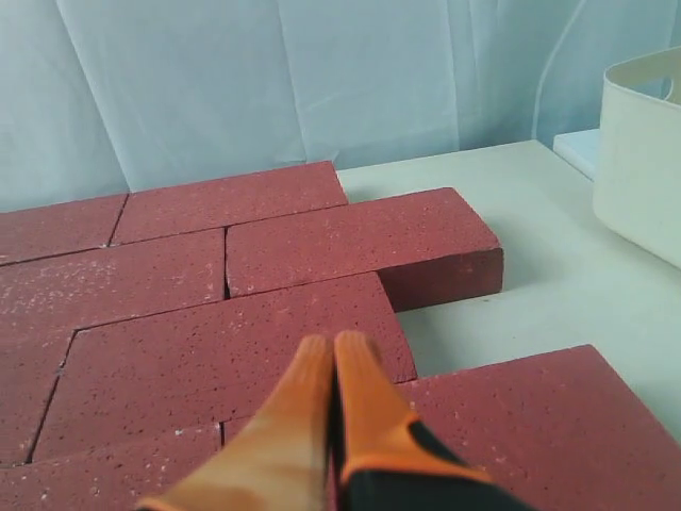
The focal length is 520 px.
- How far forward of the tool tip is the white tub at [644, 149], along the tool axis? In centimeters, please. Number only.
= 32.7
- In this wrist-cam shot, is the white tub at [644, 149] on the left or the right side of the fingers?
= right
